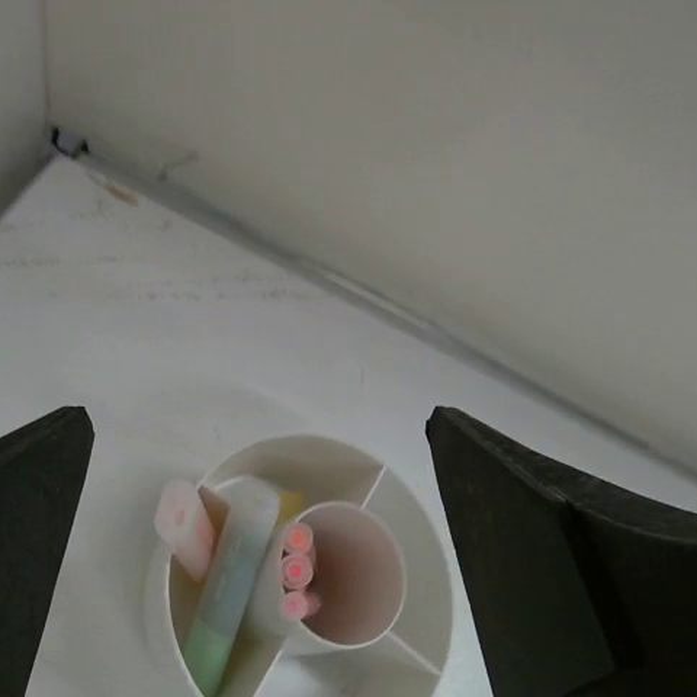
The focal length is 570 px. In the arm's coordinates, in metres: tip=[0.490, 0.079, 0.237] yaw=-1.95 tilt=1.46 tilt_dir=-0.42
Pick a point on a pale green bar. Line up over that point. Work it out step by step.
Pale green bar: pixel (227, 588)
Where the gripper would land: (176, 524)
Error right in the image ≈ 0.031 m
Error up in the image ≈ -0.018 m
Image right, in the arm's axes = (cos(yaw), sin(yaw)) = (cos(-1.95), sin(-1.95)) = (-0.370, -0.929)
Image up, in the arm's axes = (-sin(yaw), cos(yaw)) = (0.929, -0.370)
Move = error right × image right + error up × image up = 0.031 × (-0.370, -0.929) + (-0.018) × (0.929, -0.370) = (-0.028, -0.022) m
New position = tip + move = (0.490, 0.079) + (-0.028, -0.022) = (0.462, 0.057) m
Length of the move = √((-0.028)² + (-0.022)²) = 0.036 m
Lined up before the move (within 0.02 m)? 0.036 ≥ 0.02, so no
